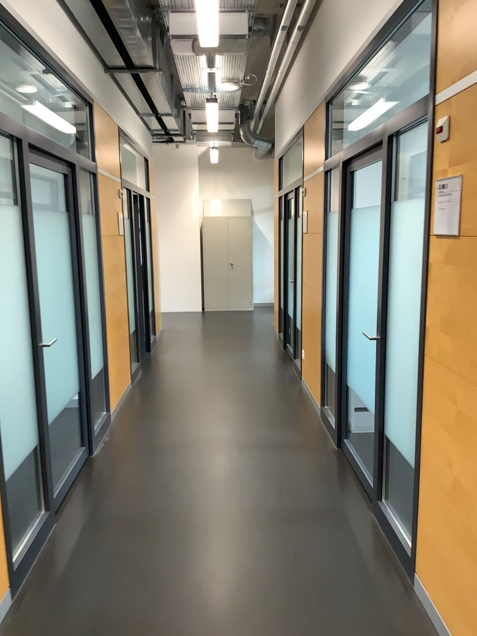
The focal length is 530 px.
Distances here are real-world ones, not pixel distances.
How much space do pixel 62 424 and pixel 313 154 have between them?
9.79 ft

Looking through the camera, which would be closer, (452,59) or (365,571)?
(452,59)

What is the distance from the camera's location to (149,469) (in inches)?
143

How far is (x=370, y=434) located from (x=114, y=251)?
2.58 meters

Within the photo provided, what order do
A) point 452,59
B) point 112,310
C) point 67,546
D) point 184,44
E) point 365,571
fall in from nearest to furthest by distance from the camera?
point 452,59, point 365,571, point 67,546, point 184,44, point 112,310

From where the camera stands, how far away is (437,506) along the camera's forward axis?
209 cm

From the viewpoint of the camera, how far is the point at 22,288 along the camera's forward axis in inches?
103

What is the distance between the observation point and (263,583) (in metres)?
2.43

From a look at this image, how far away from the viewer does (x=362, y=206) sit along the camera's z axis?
14.9 ft

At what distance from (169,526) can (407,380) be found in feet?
4.97

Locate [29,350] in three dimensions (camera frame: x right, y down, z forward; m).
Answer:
(-1.02, 0.19, 2.61)

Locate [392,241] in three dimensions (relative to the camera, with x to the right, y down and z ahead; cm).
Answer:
(80, -36, 274)

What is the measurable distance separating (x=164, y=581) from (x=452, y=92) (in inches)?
94.3

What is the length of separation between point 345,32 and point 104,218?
2.26m

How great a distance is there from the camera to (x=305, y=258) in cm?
495

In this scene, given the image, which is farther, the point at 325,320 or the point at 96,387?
the point at 325,320

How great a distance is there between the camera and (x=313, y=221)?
462 cm

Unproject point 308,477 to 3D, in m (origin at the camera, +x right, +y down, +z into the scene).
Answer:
(0.47, 1.10, 3.51)

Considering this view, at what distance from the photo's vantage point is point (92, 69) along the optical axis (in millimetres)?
4086

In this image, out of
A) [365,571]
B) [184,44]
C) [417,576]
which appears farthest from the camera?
[184,44]

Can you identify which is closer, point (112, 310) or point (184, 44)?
point (184, 44)

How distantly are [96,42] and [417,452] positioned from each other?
3.73m

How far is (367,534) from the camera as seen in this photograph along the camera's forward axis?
2828 mm
